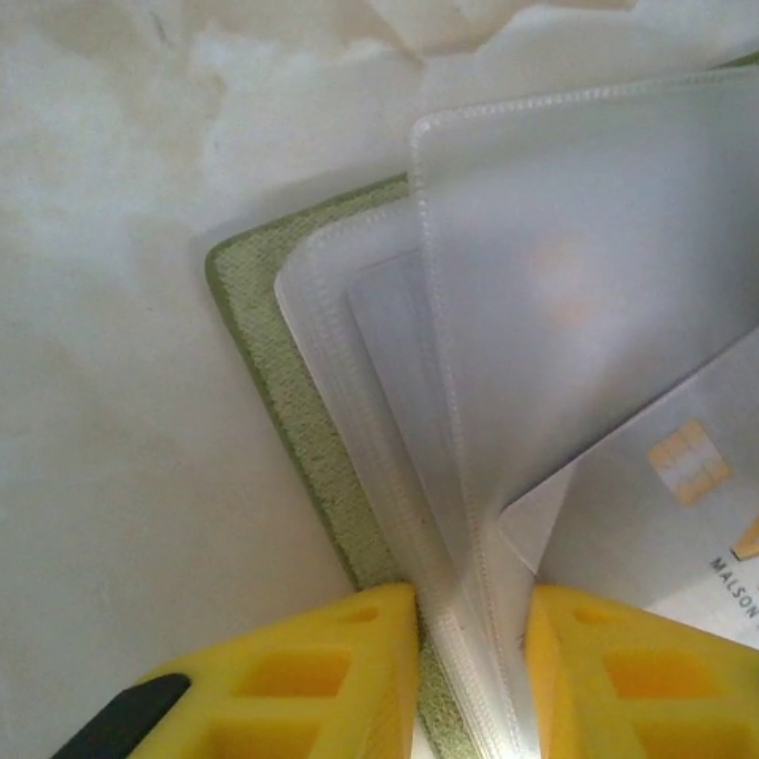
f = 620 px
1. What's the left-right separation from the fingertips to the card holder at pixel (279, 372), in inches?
Left: 1.1 inches.
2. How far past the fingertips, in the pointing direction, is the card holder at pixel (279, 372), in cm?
0.9 centimetres.
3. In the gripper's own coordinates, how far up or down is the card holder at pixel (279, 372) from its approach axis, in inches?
Up: 1.4 inches.
